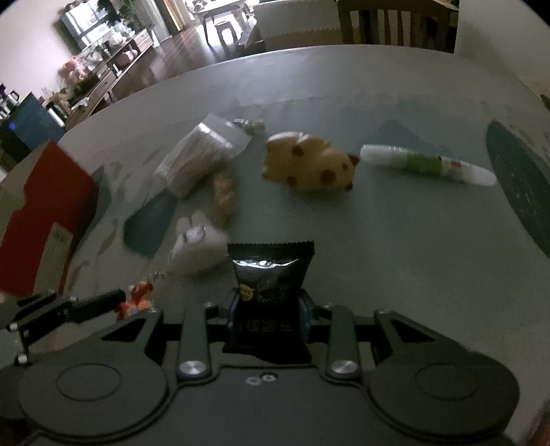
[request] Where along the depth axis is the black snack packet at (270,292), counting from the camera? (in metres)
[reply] 0.122 metres
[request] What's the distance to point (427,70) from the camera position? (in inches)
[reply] 11.1 inches
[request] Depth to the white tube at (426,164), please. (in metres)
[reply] 0.193 metres
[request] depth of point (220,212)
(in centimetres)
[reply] 22.9 centimetres
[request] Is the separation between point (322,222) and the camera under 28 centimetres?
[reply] yep
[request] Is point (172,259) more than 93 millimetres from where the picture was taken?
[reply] yep
